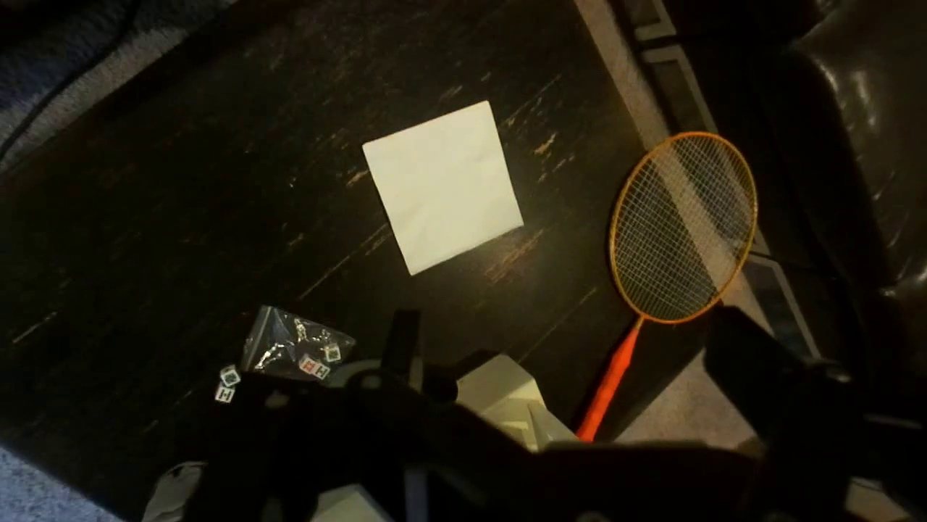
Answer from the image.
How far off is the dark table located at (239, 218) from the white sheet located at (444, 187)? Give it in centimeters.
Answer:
~23.9 centimeters.
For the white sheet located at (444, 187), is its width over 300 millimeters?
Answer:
No.
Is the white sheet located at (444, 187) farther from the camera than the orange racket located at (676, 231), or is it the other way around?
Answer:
The orange racket.
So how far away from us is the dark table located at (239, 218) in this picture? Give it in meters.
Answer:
~0.580 meters.
